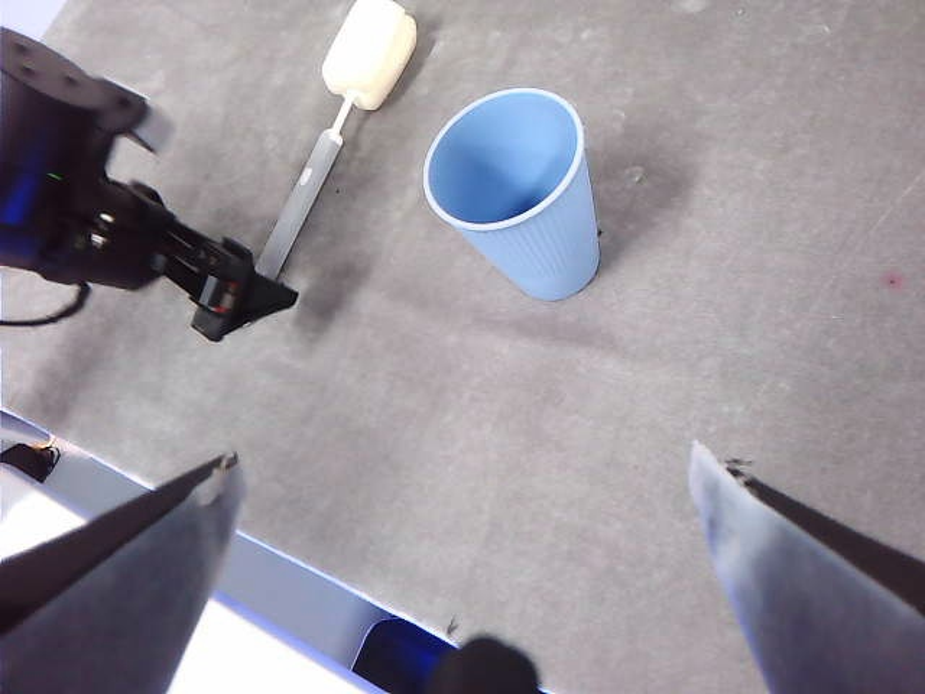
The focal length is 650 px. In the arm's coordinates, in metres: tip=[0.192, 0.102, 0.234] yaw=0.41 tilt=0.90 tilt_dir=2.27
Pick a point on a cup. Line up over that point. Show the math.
Cup: pixel (521, 197)
Where the gripper would land: (621, 599)
Gap right in the picture ~ -0.034 m
Gap up in the picture ~ 0.227 m
Picture right, in the arm's axes = (cos(yaw), sin(yaw)) = (cos(0.41), sin(0.41)) = (0.917, 0.399)
Picture up, in the arm's axes = (-sin(yaw), cos(yaw)) = (-0.399, 0.917)
Move = gap right * picture right + gap up * picture up = -0.034 * (0.917, 0.399) + 0.227 * (-0.399, 0.917) = (-0.122, 0.195) m
Target = tip + move = (0.192, 0.102) + (-0.122, 0.195) = (0.070, 0.297) m
Length of the move = sqrt((-0.122)**2 + 0.195**2) = 0.230 m
Lined up already (within 0.02 m)? 0.230 >= 0.02, so no
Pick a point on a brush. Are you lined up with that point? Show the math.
Brush: pixel (310, 197)
Where the gripper would land: (621, 599)
Gap right in the picture ~ -0.211 m
Gap up in the picture ~ 0.298 m
Picture right, in the arm's axes = (cos(yaw), sin(yaw)) = (cos(0.41), sin(0.41)) = (0.917, 0.399)
Picture up, in the arm's axes = (-sin(yaw), cos(yaw)) = (-0.399, 0.917)
Move = gap right * picture right + gap up * picture up = -0.211 * (0.917, 0.399) + 0.298 * (-0.399, 0.917) = (-0.312, 0.189) m
Target = tip + move = (0.192, 0.102) + (-0.312, 0.189) = (-0.120, 0.291) m
Length of the move = sqrt((-0.312)**2 + 0.189**2) = 0.365 m
Lined up (within 0.02 m)? 0.365 >= 0.02, so no
